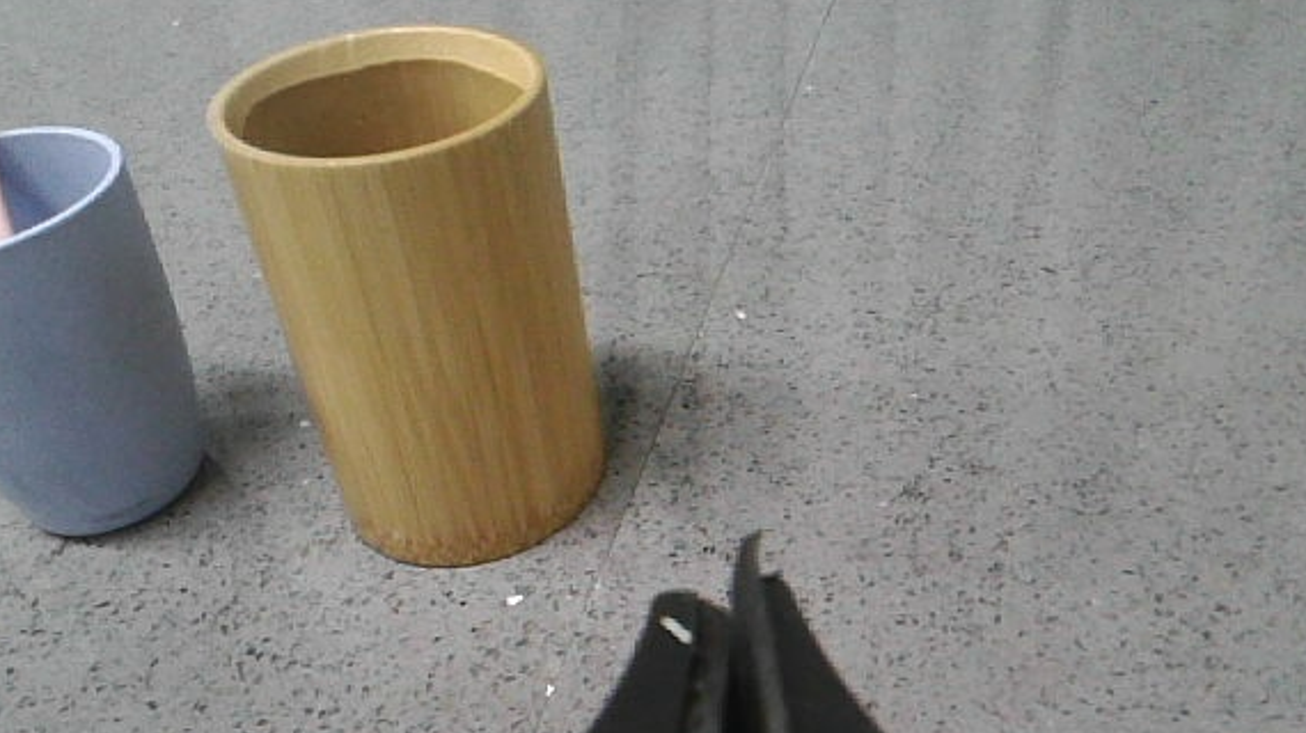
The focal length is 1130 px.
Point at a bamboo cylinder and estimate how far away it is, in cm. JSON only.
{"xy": [438, 328], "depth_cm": 27.8}
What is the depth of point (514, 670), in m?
0.29
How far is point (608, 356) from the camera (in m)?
0.40
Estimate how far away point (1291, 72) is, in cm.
54.8
